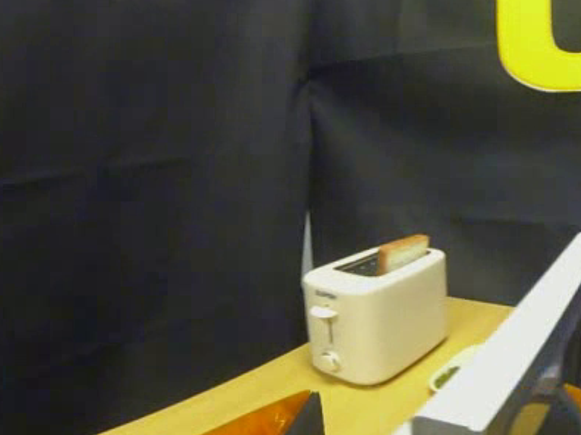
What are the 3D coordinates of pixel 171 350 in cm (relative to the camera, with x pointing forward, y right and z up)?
(92.0, -25.3, -29.7)

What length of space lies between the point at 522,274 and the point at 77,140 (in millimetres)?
862

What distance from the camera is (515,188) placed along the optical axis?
0.812 m

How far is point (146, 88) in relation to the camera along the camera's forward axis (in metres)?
0.852

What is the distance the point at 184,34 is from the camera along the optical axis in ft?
2.882

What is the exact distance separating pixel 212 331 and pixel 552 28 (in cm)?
94.9

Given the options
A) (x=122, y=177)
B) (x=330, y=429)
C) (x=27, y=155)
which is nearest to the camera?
(x=330, y=429)

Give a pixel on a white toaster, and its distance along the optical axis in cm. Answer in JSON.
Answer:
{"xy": [372, 312], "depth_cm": 55.4}

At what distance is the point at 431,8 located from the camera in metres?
0.885

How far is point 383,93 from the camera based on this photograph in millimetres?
982

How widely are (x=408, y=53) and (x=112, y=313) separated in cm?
82.8

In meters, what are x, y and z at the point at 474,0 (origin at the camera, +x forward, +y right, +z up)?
(0.816, 0.335, 0.500)

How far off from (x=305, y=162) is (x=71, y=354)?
2.259 ft

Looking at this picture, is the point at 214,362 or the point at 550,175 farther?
the point at 214,362

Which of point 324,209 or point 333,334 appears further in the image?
point 324,209

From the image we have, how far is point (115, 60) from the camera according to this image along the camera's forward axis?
80.8 cm

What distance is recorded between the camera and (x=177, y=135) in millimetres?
903

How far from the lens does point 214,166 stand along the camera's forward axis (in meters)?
0.956
